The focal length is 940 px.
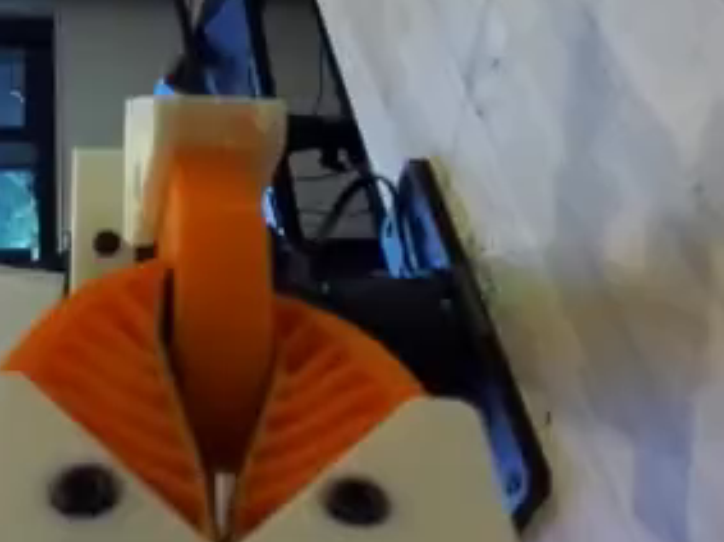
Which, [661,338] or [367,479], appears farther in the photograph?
[661,338]

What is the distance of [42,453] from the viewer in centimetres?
11.4

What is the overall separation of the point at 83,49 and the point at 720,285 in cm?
294.4

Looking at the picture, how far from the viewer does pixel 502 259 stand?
0.45m

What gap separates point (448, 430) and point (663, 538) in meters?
0.24

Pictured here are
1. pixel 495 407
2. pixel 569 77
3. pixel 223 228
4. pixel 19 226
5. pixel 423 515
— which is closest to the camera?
pixel 423 515

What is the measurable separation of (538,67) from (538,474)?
0.17 m

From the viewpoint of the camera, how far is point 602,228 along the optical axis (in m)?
0.37

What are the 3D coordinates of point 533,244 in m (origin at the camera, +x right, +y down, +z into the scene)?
(0.072, -0.012, 0.421)

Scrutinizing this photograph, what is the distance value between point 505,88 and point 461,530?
0.35m

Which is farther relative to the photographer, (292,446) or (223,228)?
(223,228)

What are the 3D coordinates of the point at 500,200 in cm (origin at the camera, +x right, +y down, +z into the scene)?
(6.2, -3.3, 44.9)

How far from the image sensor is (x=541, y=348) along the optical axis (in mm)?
417

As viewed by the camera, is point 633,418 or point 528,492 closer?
point 633,418

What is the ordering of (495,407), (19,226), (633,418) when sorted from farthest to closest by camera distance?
(19,226)
(495,407)
(633,418)

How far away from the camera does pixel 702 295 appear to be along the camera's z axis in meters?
0.32

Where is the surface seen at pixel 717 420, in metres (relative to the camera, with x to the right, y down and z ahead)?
(0.108, 0.046, 0.313)

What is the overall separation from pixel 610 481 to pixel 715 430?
67 millimetres

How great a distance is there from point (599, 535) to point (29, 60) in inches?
117.27

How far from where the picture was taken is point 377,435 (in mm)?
130

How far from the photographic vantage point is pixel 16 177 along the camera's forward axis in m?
2.90

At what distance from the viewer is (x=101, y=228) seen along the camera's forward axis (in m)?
0.33

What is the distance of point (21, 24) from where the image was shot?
2.95 meters
